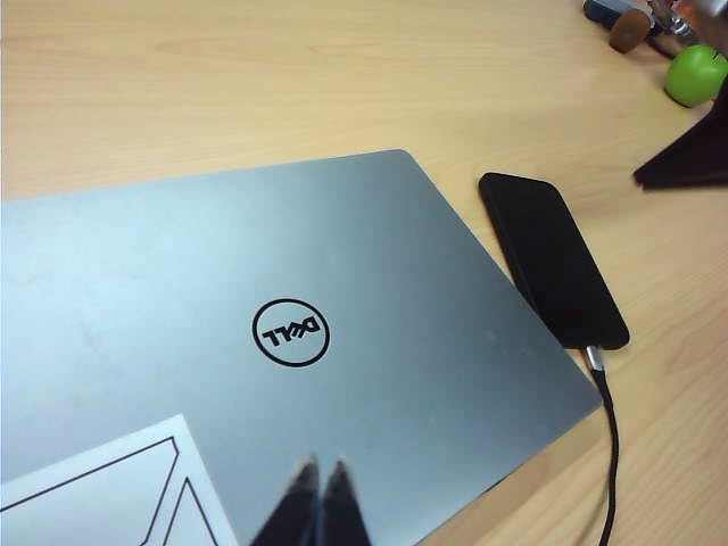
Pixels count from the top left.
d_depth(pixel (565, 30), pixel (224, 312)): 52cm.
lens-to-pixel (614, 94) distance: 69cm.
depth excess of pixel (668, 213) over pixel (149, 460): 33cm.
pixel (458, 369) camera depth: 29cm.
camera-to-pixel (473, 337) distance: 31cm.
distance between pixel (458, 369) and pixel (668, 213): 38cm.
